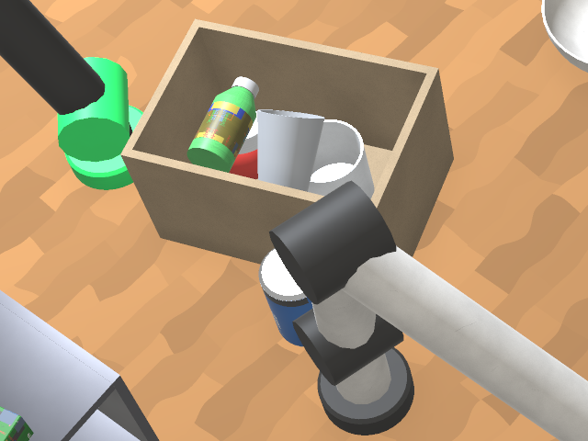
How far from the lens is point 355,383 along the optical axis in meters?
1.553

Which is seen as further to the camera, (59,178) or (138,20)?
(138,20)

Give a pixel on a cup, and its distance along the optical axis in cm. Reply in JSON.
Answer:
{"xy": [288, 147], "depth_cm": 163.9}

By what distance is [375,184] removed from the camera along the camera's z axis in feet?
5.849

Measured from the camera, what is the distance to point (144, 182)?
1.695 meters

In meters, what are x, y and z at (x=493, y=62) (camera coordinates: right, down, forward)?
(0.245, -0.194, 1.854)

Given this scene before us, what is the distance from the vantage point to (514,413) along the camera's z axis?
1.591 m

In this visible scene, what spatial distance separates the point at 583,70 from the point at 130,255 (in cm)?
57.6

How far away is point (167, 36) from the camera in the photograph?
1.978 metres

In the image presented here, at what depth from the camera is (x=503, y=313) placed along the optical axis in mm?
1659

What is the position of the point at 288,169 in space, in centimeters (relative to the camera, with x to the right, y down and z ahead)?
(-0.6, -5.5, 164.6)

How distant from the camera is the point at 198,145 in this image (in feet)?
5.507

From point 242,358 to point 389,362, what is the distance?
177 millimetres

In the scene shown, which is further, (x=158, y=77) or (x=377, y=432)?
(x=158, y=77)

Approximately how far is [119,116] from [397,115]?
32.4 centimetres

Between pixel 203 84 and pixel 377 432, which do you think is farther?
pixel 203 84

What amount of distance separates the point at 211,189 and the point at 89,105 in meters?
0.211

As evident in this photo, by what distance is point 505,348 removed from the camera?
1340mm
